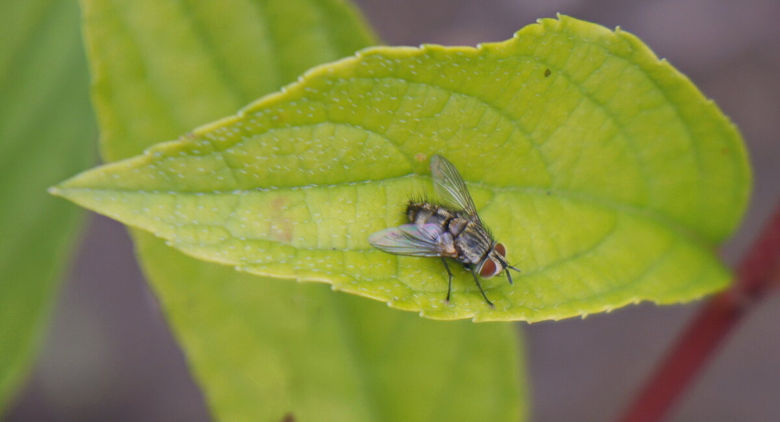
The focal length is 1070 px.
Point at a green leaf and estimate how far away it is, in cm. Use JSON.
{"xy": [515, 143], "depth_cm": 7.3}
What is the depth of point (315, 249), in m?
0.067
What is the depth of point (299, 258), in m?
0.066
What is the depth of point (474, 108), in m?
0.070
